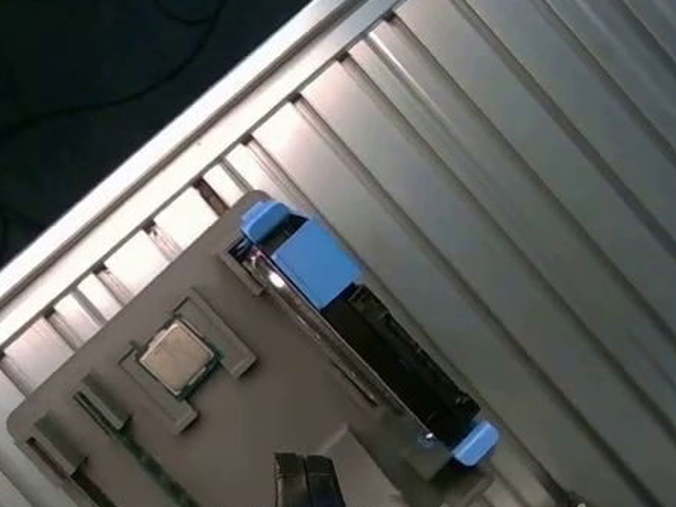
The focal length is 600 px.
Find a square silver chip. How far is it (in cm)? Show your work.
Position in the image: (176, 355)
Edges: (155, 335), (198, 378)
Size in pixels = √((198 − 155)² + (378 − 335)²) = 61 px
Actual size ≈ 3.5 cm
Depth = focal length × actual size ÷ size in pixels = 600 × 3.5 ÷ 61 = 34.4 cm
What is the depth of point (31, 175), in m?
1.180
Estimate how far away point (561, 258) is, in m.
0.374
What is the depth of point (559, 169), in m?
0.376
